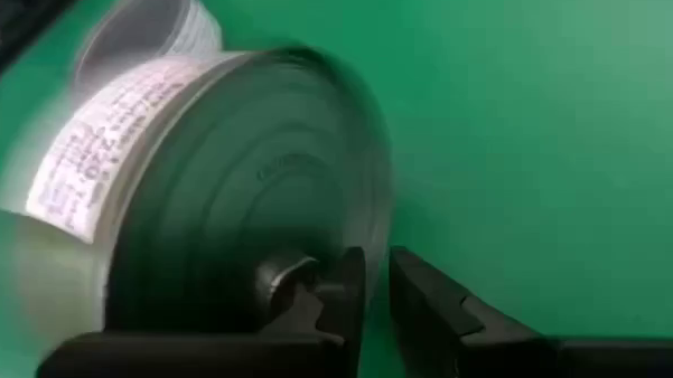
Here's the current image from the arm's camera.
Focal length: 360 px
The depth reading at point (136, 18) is 195 millimetres.
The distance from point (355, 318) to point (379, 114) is 88 millimetres.
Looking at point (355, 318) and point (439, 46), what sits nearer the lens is point (355, 318).
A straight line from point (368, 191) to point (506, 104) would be 52 millimetres long.
